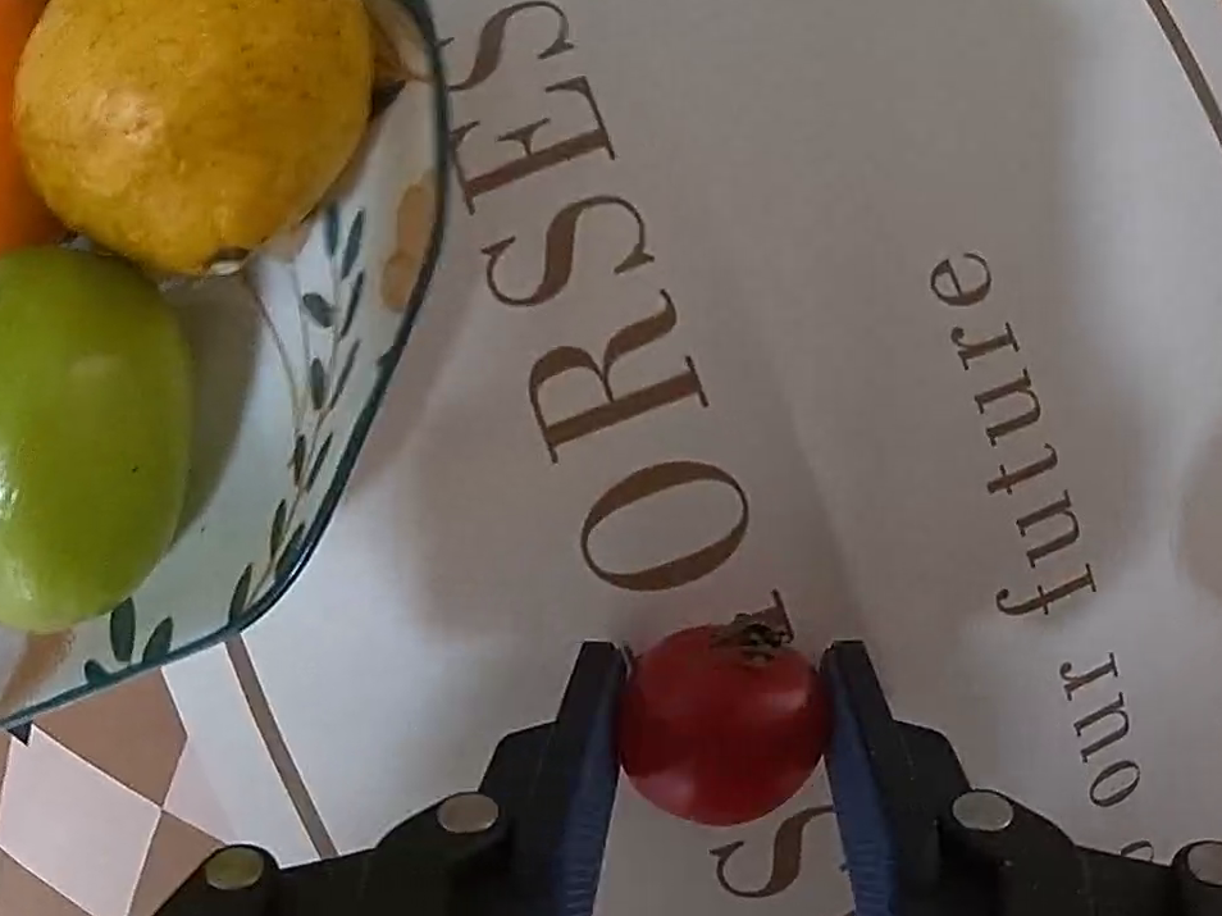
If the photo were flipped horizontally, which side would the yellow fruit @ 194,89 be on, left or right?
right
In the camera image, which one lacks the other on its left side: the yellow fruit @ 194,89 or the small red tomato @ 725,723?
the yellow fruit
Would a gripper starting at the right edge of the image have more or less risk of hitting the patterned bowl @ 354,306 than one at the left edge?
less
